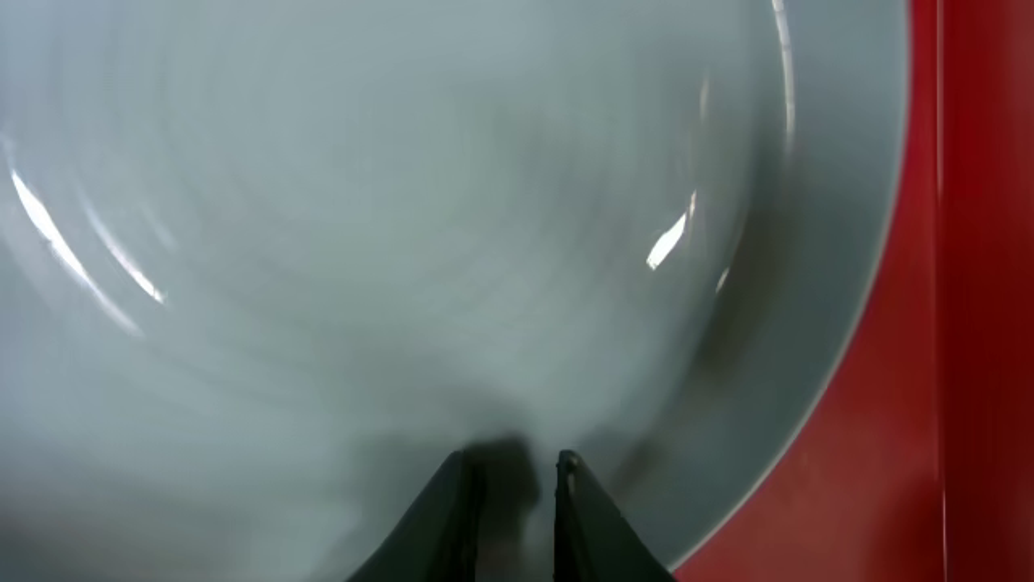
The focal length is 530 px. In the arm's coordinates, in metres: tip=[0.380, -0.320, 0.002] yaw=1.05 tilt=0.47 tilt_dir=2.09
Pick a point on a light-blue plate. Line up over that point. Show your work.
Light-blue plate: at (404, 210)
Going straight down, the gripper lands at: (506, 465)
Offset right in the image ~ -0.018 m
Offset up in the image ~ 0.048 m
Image right, in the arm's axes = (cos(yaw), sin(yaw)) = (cos(1.05), sin(1.05)) = (0.498, 0.867)
Image up, in the arm's axes = (-sin(yaw), cos(yaw)) = (-0.867, 0.498)
Move = offset right * image right + offset up * image up = -0.018 * (0.498, 0.867) + 0.048 * (-0.867, 0.498) = (-0.051, 0.008) m
Goal = tip + move = (0.380, -0.320) + (-0.051, 0.008) = (0.329, -0.312) m
Distance to move = sqrt((-0.051)**2 + 0.008**2) = 0.052 m
Lined up before the move (within 0.02 m)? 0.052 >= 0.02, so no
